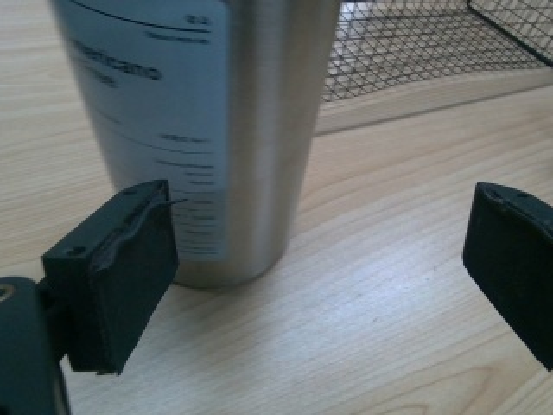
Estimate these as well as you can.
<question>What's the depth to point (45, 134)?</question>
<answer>247 millimeters</answer>
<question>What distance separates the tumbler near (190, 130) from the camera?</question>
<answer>110 millimeters</answer>
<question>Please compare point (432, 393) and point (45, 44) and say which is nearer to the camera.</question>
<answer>Point (432, 393)</answer>
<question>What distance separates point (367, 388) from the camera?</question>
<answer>164 millimeters</answer>
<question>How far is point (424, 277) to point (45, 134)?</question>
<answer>248 millimeters</answer>
